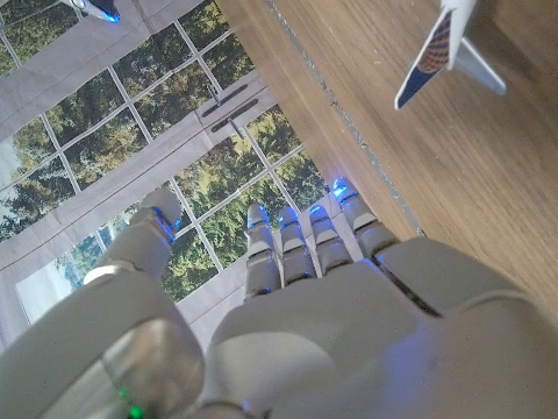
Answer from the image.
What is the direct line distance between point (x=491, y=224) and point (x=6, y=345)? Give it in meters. Approx. 0.837 meters.
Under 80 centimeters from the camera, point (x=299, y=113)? Yes.
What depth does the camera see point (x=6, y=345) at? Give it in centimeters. Approx. 55.3 centimeters.
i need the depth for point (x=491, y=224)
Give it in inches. Approx. 6.9 inches.
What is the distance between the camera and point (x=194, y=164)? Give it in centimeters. Approx. 59.7 centimeters.
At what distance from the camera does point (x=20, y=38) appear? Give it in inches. Approx. 28.3 inches.
